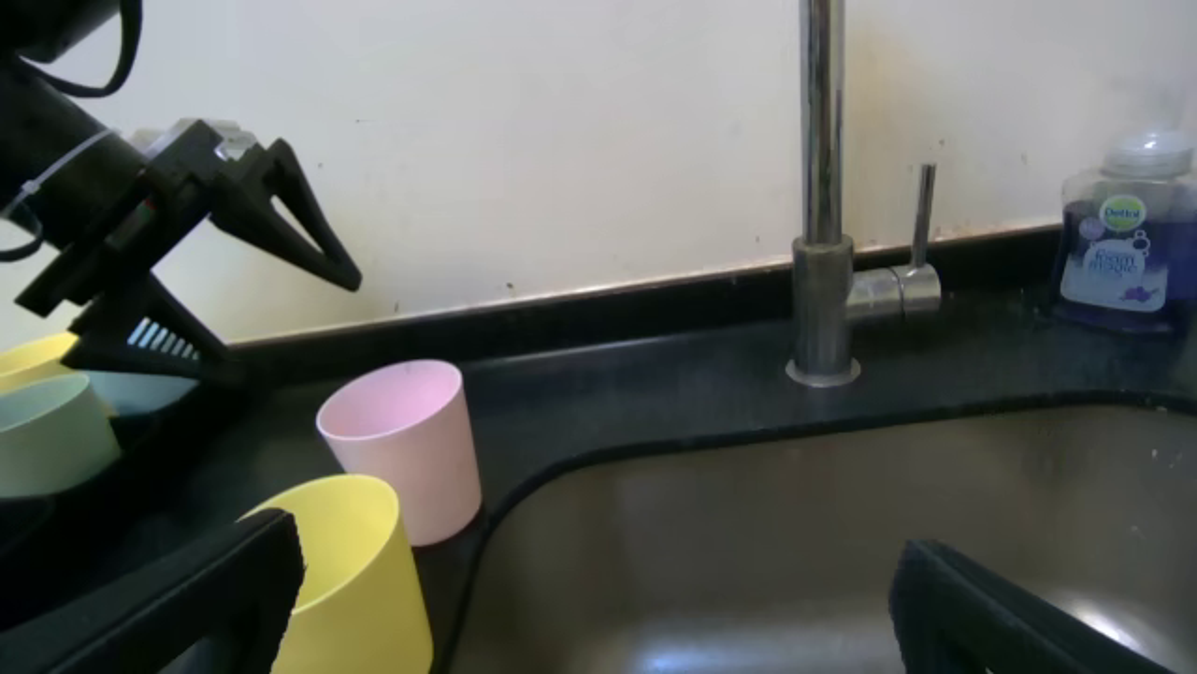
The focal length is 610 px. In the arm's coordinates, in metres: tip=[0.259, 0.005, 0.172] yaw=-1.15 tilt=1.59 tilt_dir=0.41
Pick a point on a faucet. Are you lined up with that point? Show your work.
Faucet: at (820, 206)
Where the gripper would land if lowered straight down: below the image
Gap right in the image ≈ 0.123 m
Gap up in the image ≈ 0.297 m
Image right, in the arm's axes = (cos(yaw), sin(yaw)) = (cos(-1.15), sin(-1.15)) = (0.408, -0.913)
Image up, in the arm's axes = (-sin(yaw), cos(yaw)) = (0.913, 0.408)
Move = gap right × image right + gap up × image up = 0.123 × (0.408, -0.913) + 0.297 × (0.913, 0.408) = (0.321, 0.009) m
Goal = tip + move = (0.259, 0.005) + (0.321, 0.009) = (0.580, 0.014) m
Distance to move = √(0.321² + 0.009²) = 0.321 m
Lined up (within 0.02 m)? 0.321 ≥ 0.02, so no
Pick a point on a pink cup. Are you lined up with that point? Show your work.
Pink cup: at (399, 450)
Where the gripper would land if lowered straight down: below the image
Gap right in the image ≈ -0.120 m
Gap up in the image ≈ 0.170 m
Image right, in the arm's axes = (cos(yaw), sin(yaw)) = (cos(-1.15), sin(-1.15)) = (0.408, -0.913)
Image up, in the arm's axes = (-sin(yaw), cos(yaw)) = (0.913, 0.408)
Move = gap right × image right + gap up × image up = -0.120 × (0.408, -0.913) + 0.170 × (0.913, 0.408) = (0.106, 0.179) m
Goal = tip + move = (0.259, 0.005) + (0.106, 0.179) = (0.365, 0.184) m
Distance to move = √(0.106² + 0.179²) = 0.208 m
Lined up (within 0.02 m)? 0.208 ≥ 0.02, so no
